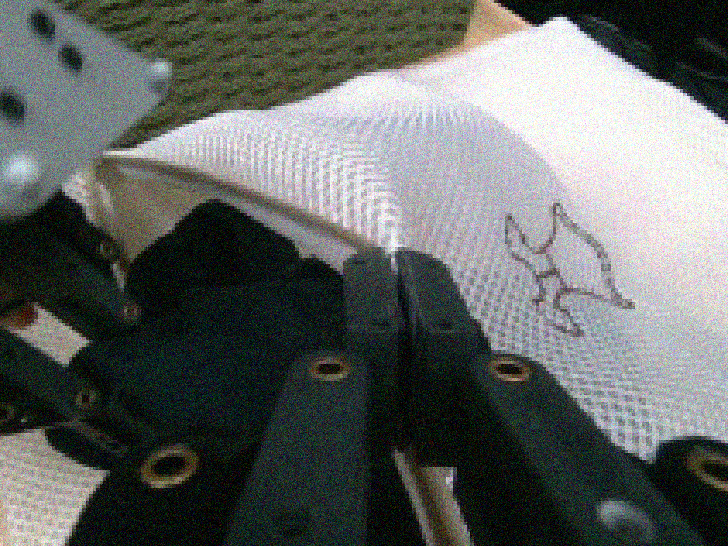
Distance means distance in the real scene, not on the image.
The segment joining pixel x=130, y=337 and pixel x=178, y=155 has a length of 7 cm.
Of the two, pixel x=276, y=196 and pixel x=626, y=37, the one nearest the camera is pixel x=276, y=196.
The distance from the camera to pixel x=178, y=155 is 18 cm.
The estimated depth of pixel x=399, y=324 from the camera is 9 cm.
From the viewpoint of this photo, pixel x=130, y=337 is 15 cm away.
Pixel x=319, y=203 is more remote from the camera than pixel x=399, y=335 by 7 cm.
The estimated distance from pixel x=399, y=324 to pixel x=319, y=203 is 8 cm.
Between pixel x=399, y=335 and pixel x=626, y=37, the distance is 175 cm.
